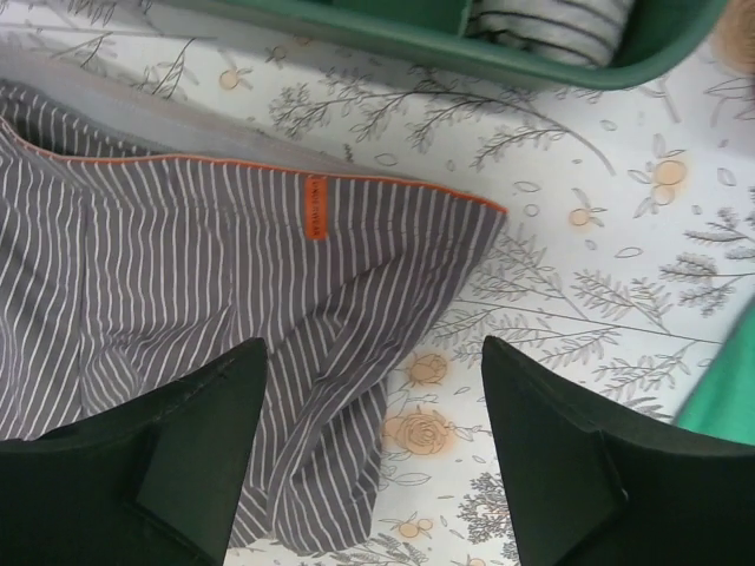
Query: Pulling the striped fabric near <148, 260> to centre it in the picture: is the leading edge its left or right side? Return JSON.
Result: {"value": "right"}
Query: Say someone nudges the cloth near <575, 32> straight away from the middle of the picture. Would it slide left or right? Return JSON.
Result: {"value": "right"}
